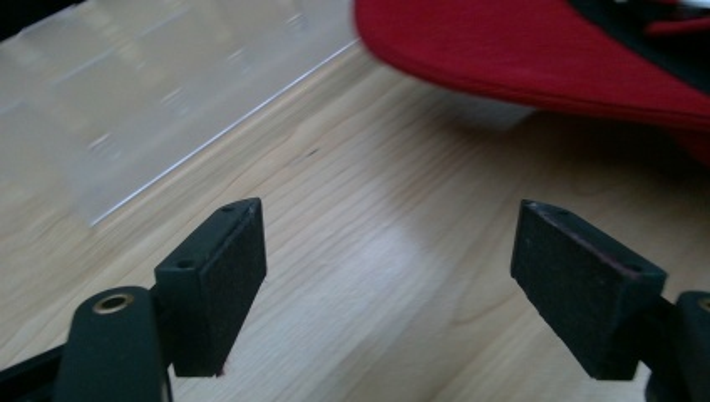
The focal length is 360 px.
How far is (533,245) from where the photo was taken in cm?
11.4

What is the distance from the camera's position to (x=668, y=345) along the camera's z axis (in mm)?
68

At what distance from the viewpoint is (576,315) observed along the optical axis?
0.09m

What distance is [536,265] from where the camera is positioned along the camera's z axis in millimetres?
113

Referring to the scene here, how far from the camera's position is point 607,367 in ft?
0.27

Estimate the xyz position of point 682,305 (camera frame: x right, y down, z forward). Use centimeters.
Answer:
(6.2, 2.0, 6.9)

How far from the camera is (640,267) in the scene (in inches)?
3.00

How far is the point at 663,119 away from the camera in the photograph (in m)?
0.17

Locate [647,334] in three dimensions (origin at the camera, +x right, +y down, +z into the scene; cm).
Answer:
(6.0, 2.7, 7.5)

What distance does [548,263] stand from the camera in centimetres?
10.3

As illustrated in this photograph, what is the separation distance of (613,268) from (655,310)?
0.01 meters

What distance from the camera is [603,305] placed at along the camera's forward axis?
0.08 meters

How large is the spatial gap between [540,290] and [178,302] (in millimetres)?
100

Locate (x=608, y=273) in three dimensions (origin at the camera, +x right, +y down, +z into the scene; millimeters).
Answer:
(55, 16, 79)

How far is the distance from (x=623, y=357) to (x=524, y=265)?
46mm
